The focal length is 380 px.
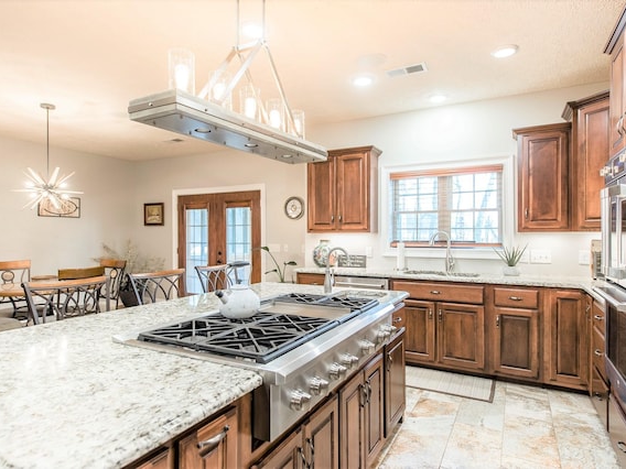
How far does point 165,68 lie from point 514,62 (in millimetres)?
2939

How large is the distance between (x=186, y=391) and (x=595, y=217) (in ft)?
11.1

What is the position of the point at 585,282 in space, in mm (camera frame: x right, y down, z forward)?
(2296, 403, 3222)

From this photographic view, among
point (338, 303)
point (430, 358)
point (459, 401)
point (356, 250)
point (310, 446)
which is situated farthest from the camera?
point (356, 250)

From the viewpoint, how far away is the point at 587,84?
11.8 ft

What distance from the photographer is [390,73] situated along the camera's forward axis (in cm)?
340

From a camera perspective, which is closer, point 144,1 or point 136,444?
point 136,444

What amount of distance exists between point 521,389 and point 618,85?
7.97 feet

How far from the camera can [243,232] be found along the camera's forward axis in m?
6.11

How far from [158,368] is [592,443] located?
2740mm

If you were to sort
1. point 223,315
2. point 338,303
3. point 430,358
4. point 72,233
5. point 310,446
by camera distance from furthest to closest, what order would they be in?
point 72,233, point 430,358, point 338,303, point 223,315, point 310,446

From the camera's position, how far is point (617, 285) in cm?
222

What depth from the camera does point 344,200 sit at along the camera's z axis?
439 cm

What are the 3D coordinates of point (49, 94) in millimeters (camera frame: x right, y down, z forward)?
(-2625, -1398, 3824)

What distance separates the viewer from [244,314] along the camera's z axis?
1758 mm

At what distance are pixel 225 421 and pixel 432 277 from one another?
9.60 feet

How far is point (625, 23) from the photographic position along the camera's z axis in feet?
6.87

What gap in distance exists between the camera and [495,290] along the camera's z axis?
339 cm

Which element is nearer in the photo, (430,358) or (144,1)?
(144,1)

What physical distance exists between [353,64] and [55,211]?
17.4 feet

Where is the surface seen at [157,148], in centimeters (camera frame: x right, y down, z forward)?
(-248, -138, 612)

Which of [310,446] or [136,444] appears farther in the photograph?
[310,446]

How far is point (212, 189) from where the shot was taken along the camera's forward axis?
638cm
